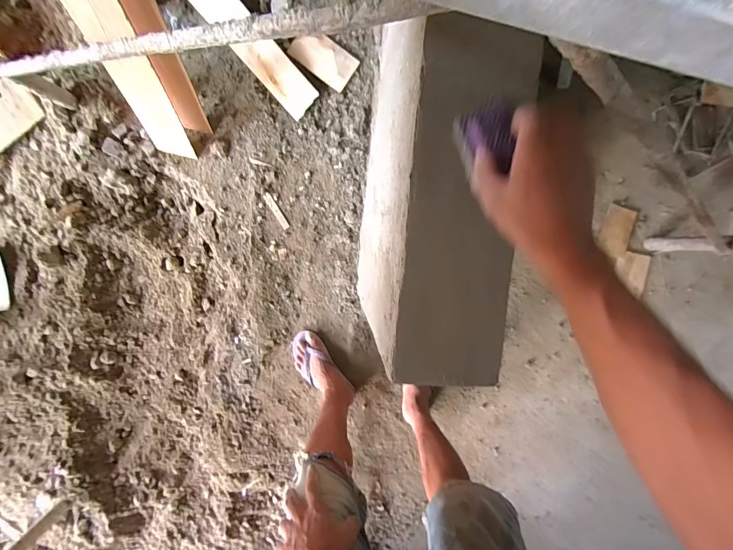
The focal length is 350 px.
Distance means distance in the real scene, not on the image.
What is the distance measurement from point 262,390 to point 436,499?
61.3 centimetres

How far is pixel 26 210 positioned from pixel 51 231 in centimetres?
10.7

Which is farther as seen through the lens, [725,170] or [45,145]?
[725,170]

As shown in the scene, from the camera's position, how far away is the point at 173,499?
1143 millimetres

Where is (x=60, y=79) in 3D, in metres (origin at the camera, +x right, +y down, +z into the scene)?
(-0.803, -0.513, 0.911)

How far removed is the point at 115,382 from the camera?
1117mm

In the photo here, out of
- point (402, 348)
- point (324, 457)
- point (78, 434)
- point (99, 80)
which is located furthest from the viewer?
point (78, 434)

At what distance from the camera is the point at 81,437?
43.06 inches

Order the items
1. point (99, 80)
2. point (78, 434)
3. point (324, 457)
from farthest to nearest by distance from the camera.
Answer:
1. point (78, 434)
2. point (99, 80)
3. point (324, 457)

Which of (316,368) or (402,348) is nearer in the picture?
(402,348)

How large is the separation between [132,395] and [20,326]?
0.381 meters

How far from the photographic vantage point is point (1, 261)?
3.465ft

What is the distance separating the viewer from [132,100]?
2.740ft

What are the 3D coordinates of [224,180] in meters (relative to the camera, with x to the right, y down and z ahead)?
(-0.418, -0.281, 1.027)

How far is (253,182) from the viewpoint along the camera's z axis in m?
1.024

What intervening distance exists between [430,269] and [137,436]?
124.7 cm

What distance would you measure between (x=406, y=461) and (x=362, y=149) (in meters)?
1.000

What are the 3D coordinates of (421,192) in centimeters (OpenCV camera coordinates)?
(5.9, -8.8, 37.0)

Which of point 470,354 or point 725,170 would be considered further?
point 725,170

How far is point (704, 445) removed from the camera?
0.737ft

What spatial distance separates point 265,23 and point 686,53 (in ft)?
1.189

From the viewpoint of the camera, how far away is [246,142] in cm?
100.9

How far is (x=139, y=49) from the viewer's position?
1.555ft
